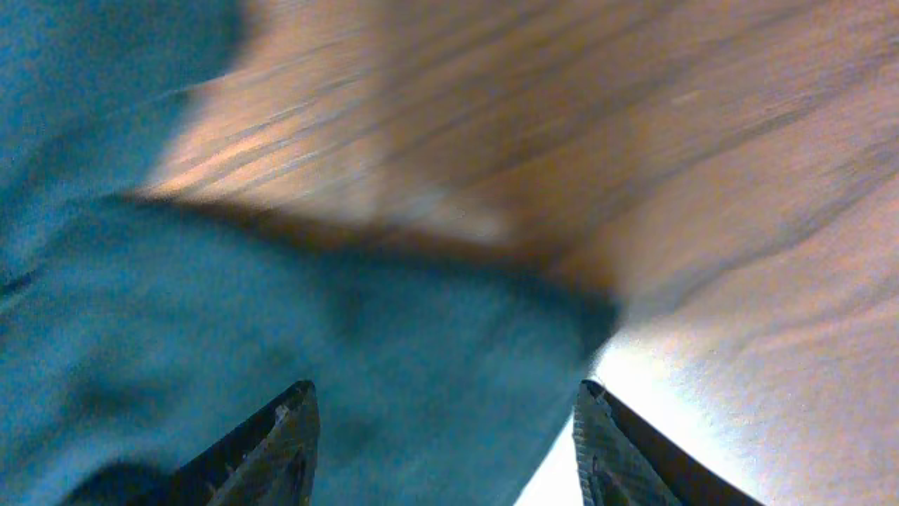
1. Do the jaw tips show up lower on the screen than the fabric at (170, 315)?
yes
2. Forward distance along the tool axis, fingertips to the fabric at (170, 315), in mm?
39 mm
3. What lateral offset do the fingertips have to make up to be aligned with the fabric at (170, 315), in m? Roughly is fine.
0.08 m left
